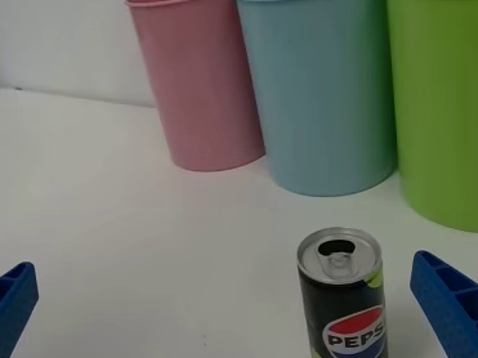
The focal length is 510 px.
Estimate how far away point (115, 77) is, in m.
0.929
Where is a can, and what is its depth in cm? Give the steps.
Pixel: (344, 312)
Edge pixels: (304, 315), (385, 309)
Span in pixels = √((385 − 304)² + (315 − 309)²) = 81 px
Real span ≈ 5.0 cm
Distance = focal length × real span ÷ span in pixels = 510 × 5.0 ÷ 81 = 31.5 cm
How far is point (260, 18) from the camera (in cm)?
48.7
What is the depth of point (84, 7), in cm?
89.0
